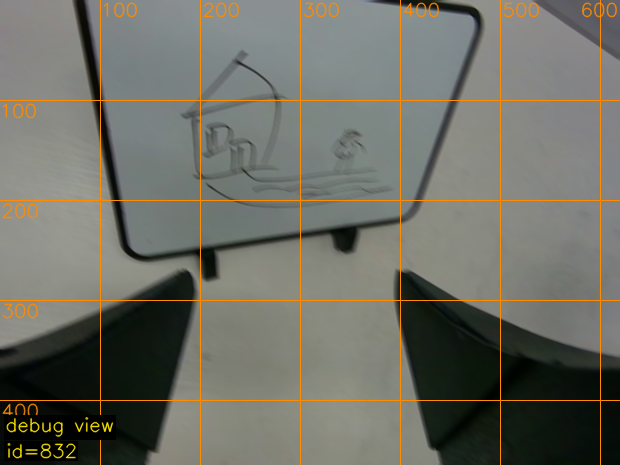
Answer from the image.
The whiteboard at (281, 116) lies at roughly 29cm from the camera.
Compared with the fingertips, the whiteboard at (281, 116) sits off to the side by 2cm left.
